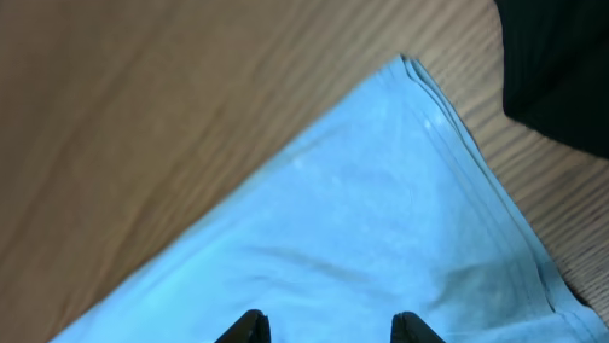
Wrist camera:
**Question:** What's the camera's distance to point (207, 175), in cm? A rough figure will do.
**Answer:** Approx. 31 cm.

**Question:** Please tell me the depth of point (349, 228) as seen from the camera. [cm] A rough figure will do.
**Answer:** Approx. 27 cm.

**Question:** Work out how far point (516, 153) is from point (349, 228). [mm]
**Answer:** Approx. 114 mm.

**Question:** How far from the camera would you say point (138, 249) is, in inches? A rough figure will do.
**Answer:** Approx. 14 in.

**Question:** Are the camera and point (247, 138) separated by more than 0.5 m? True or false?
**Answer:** False.

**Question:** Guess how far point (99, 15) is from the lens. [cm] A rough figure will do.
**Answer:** Approx. 34 cm.

